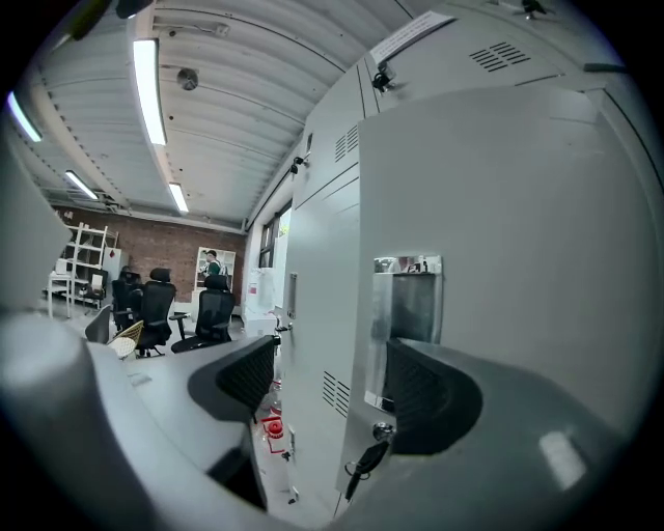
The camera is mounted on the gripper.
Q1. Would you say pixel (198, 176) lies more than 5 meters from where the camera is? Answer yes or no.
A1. no

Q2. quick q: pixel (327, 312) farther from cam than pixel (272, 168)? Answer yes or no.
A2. no

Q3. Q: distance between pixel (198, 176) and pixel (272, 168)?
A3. They're about 1.42 meters apart.

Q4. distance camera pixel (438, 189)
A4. Roughly 0.13 meters.

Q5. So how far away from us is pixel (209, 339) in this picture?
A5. Pixel (209, 339) sits about 1.45 meters away.

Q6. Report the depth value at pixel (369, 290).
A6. It's about 0.18 meters away.

